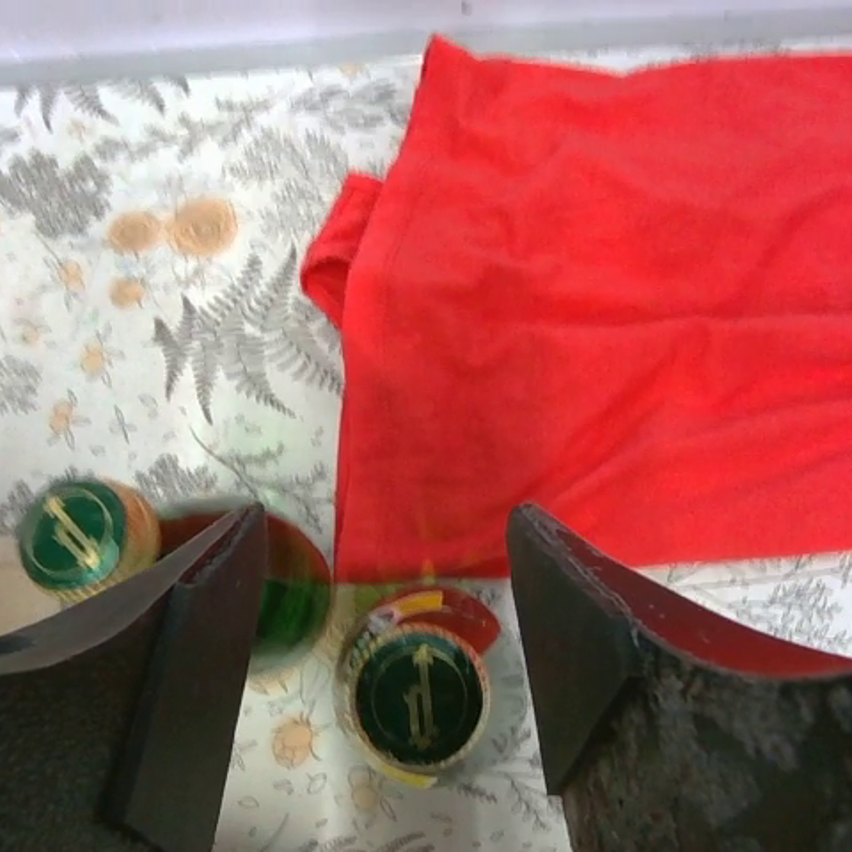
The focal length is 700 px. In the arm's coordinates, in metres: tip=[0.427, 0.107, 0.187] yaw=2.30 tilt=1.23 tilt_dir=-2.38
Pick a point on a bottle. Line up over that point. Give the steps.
Bottle: pixel (432, 702)
Going straight down, the gripper lands at: (420, 609)
Gap right in the image ≈ 0.008 m
Gap up in the image ≈ -0.038 m
Image right, in the arm's axes = (cos(yaw), sin(yaw)) = (cos(2.30), sin(2.30)) = (-0.666, 0.746)
Image up, in the arm's axes = (-sin(yaw), cos(yaw)) = (-0.746, -0.666)
Move = gap right × image right + gap up × image up = 0.008 × (-0.666, 0.746) + (-0.038) × (-0.746, -0.666) = (0.023, 0.031) m
Goal = tip + move = (0.427, 0.107) + (0.023, 0.031) = (0.450, 0.138) m
Length of the move = √(0.023² + 0.031²) = 0.039 m
Lined up before the move (within 0.02 m)? 0.039 ≥ 0.02, so no
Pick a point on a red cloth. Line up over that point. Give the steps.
Red cloth: pixel (641, 302)
Going straight down, the gripper lands at: (420, 609)
Gap right in the image ≈ 0.112 m
Gap up in the image ≈ 0.147 m
Image right, in the arm's axes = (cos(yaw), sin(yaw)) = (cos(2.30), sin(2.30)) = (-0.666, 0.746)
Image up, in the arm's axes = (-sin(yaw), cos(yaw)) = (-0.746, -0.666)
Move = gap right × image right + gap up × image up = 0.112 × (-0.666, 0.746) + 0.147 × (-0.746, -0.666) = (-0.184, -0.014) m
Goal = tip + move = (0.427, 0.107) + (-0.184, -0.014) = (0.243, 0.093) m
Length of the move = √((-0.184)² + (-0.014)²) = 0.185 m
Lined up before the move (within 0.02 m)? 0.185 ≥ 0.02, so no
